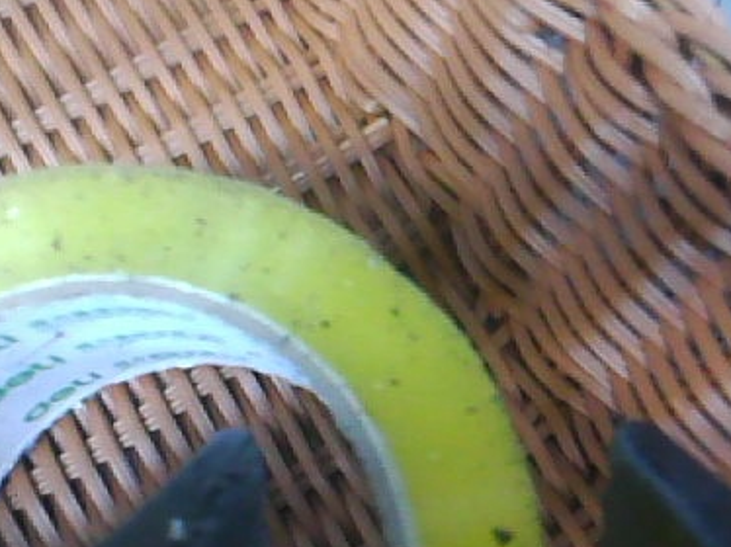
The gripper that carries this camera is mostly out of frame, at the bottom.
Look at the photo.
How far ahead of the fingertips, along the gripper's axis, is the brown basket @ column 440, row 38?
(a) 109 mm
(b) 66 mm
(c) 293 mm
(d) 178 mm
(b) 66 mm

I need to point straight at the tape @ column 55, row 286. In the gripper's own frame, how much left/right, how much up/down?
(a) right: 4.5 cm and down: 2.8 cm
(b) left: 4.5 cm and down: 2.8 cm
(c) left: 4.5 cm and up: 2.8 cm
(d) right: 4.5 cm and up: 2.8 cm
(c) left: 4.5 cm and up: 2.8 cm

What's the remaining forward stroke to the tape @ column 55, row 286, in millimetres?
13 mm

